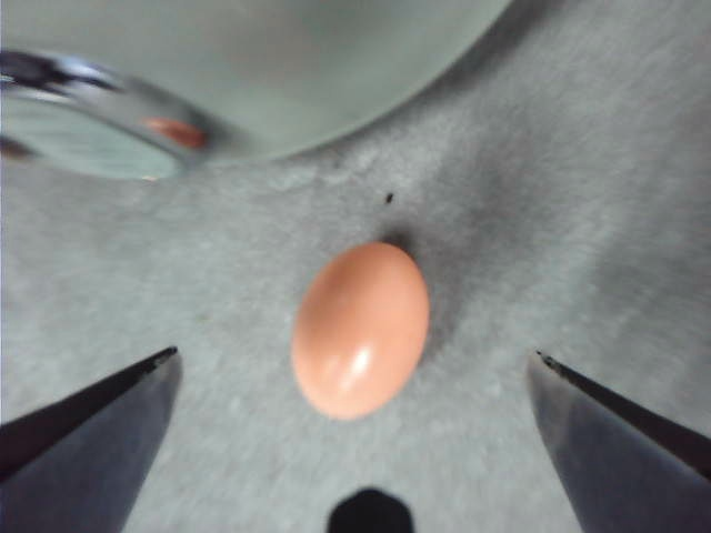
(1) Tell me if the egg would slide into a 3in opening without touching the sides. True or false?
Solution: true
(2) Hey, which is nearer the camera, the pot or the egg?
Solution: Looks like the pot.
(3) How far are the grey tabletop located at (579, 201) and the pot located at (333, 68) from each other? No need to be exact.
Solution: It's about 4in.
